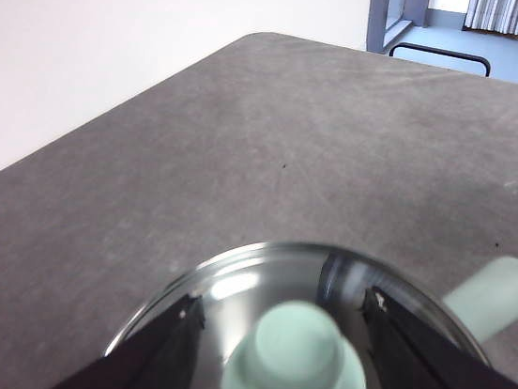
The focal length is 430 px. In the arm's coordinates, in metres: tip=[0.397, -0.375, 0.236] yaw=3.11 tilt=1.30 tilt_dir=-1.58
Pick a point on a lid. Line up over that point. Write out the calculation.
Lid: pixel (292, 350)
Spot straight below the gripper: (288, 317)
Error right in the image ≈ 0.000 m
Error up in the image ≈ -0.011 m
Image right, in the arm's axes = (cos(yaw), sin(yaw)) = (cos(3.11), sin(3.11)) = (-1.000, 0.032)
Image up, in the arm's axes = (-sin(yaw), cos(yaw)) = (-0.032, -1.000)
Move = error right × image right + error up × image up = 0.000 × (-1.000, 0.032) + (-0.011) × (-0.032, -1.000) = (0.000, 0.011) m
Target = tip + move = (0.397, -0.375) + (0.000, 0.011) = (0.397, -0.364) m
Distance to move = √(0.000² + 0.011²) = 0.011 m
Lined up before moving (within 0.02 m)? 0.011 < 0.02, so yes
